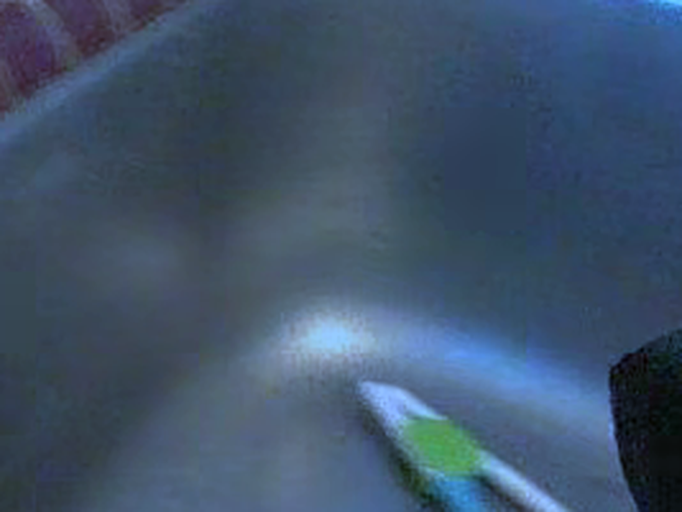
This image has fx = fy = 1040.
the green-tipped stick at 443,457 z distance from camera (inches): 12.3
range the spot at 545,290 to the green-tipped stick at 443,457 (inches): 2.3
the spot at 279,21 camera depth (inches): 10.6
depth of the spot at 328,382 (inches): 12.7
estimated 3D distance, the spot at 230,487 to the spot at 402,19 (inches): 5.4
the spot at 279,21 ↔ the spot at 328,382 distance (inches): 4.5
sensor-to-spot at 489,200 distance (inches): 12.2
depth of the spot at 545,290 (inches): 12.6
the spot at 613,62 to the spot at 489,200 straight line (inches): 2.0
